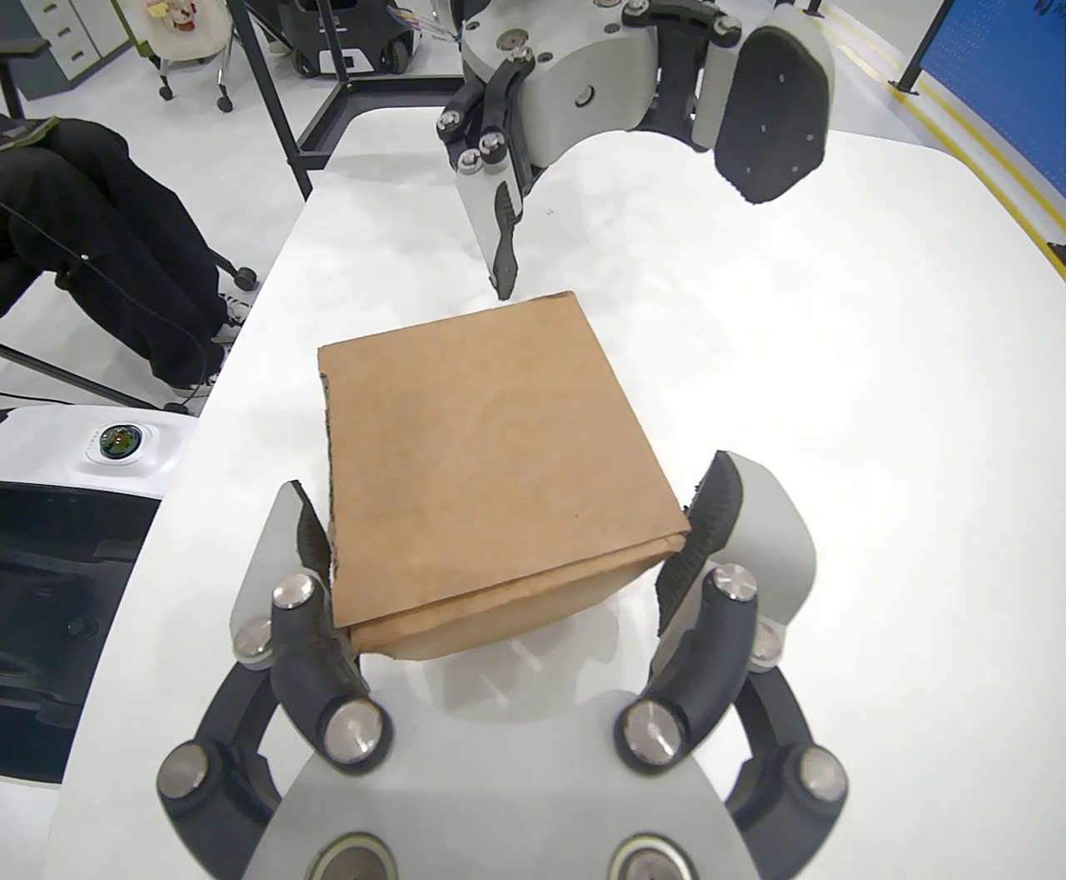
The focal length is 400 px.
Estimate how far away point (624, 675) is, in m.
0.153
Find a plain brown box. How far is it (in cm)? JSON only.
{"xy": [497, 484], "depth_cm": 9.8}
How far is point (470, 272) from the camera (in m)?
0.257
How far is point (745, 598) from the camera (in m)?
0.072
